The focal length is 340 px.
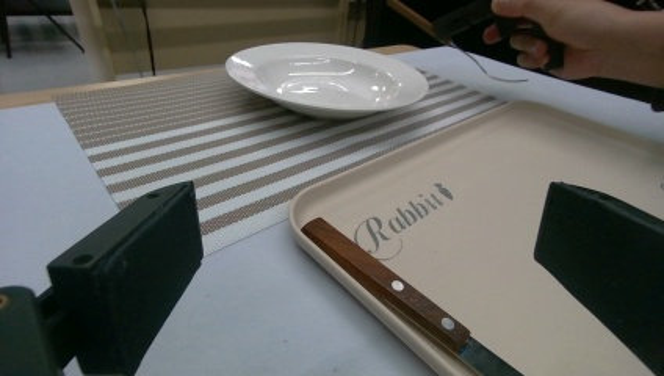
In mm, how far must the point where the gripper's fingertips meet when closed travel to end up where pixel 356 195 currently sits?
128

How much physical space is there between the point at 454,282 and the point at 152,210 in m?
0.161

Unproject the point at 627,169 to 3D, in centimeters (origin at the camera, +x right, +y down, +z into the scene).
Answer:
(27.6, -1.7, 31.5)

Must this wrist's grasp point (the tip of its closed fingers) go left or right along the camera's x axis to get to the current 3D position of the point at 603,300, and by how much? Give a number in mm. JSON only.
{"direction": "right", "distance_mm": 53}

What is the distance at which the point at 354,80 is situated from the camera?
41.8 cm

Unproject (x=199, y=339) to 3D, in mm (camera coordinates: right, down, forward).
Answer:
(-57, 65, 146)

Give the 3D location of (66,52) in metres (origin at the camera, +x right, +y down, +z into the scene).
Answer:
(-2.034, -1.041, 2.585)

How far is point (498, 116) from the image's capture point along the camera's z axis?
0.385 meters

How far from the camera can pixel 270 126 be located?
12.55 inches

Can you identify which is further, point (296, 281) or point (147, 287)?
point (296, 281)

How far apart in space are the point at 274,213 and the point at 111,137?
162mm

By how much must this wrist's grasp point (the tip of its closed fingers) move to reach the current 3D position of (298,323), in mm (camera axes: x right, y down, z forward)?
(-25, 61, 46)

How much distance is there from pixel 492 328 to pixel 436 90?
1.186 ft

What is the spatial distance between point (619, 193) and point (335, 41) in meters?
1.920

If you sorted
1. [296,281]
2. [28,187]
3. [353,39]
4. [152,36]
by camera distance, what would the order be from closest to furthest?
1. [296,281]
2. [28,187]
3. [152,36]
4. [353,39]

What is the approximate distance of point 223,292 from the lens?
16.7 cm

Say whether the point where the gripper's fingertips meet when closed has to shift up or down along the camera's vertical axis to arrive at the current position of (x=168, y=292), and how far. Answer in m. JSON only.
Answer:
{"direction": "down", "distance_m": 0.021}

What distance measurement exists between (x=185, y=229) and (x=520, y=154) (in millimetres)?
321

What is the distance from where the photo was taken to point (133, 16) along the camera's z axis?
4.190 ft

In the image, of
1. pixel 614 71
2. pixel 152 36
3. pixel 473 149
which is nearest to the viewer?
pixel 473 149

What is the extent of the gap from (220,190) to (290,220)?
0.068 metres

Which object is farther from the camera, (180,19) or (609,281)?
(180,19)

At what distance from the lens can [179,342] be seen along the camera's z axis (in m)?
0.144

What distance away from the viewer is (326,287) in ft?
0.575

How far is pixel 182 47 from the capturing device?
144.5 cm

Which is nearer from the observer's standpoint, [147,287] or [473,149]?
[147,287]

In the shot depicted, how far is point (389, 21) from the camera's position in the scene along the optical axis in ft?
5.102
